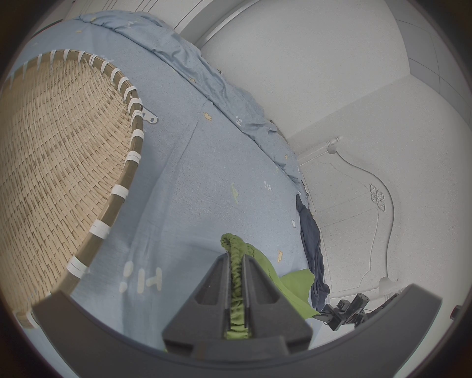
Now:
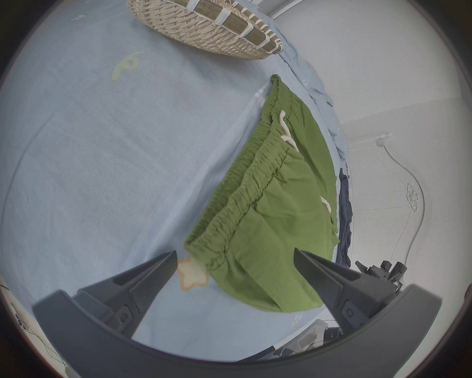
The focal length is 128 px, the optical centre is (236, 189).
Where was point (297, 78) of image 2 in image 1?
[228, 118]
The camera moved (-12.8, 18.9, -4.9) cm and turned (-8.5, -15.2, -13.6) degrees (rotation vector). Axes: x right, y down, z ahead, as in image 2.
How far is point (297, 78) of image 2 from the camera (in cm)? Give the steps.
Same point in image 1: (228, 118)
Lens distortion: too large to triangulate
Estimated depth ~ 43.2 cm
